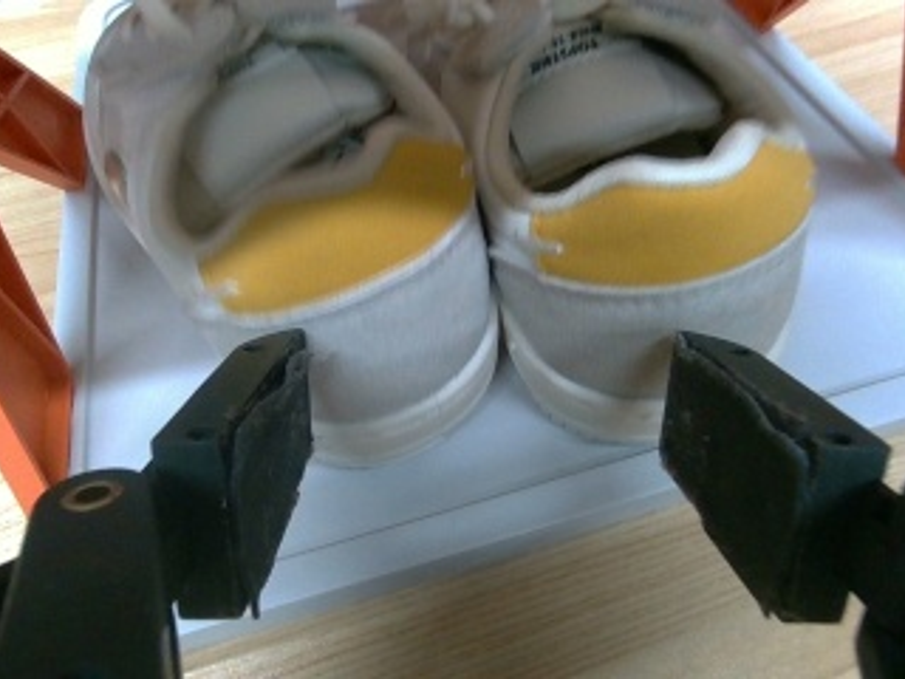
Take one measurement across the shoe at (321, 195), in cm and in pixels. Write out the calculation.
Real size ≈ 4.9 cm
Opposite edges: (182, 297), (443, 108)
Apparent size = √((443 - 182)² + (297 - 108)²) = 322 px
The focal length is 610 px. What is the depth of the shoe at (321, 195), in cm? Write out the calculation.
Depth = focal length × real size / apparent size = 610 × 4.9 / 322 = 9.3 cm
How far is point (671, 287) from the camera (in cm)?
8.6
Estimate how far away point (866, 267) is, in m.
0.156
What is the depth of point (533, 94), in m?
0.114
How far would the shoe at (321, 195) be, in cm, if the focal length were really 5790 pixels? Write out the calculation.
Depth = focal length × real size / apparent size = 5790 × 4.9 / 322 = 88.1 cm
